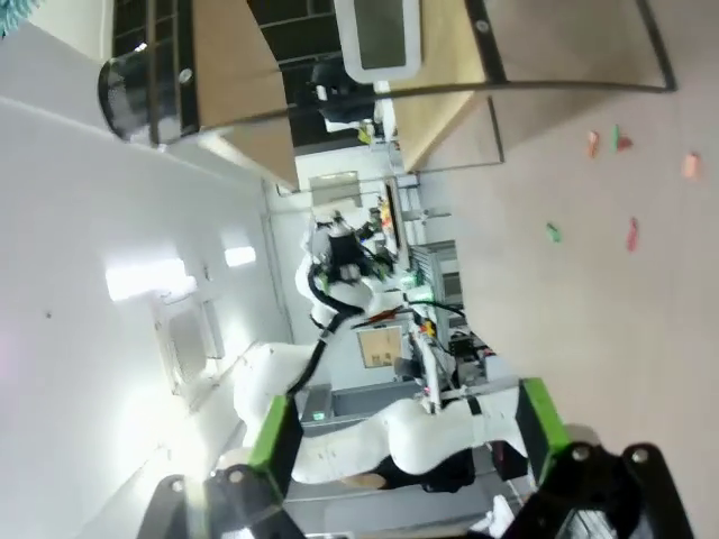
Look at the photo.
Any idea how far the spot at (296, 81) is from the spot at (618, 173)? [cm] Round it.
530 centimeters
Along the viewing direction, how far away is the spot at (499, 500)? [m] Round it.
0.99 meters
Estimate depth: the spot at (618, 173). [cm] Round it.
31 centimeters
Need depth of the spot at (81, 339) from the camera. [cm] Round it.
173 centimeters
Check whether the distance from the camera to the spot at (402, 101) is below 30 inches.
yes
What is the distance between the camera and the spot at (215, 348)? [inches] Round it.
130 inches
